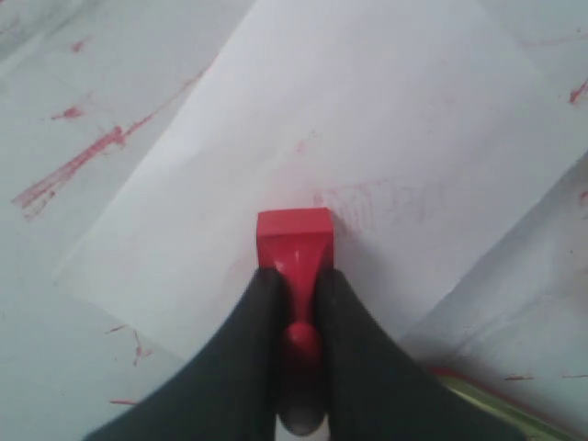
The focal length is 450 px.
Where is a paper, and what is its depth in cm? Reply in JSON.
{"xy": [402, 115], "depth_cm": 13.3}
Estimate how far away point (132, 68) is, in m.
0.121
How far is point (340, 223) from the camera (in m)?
0.145
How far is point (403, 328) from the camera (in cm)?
16.5
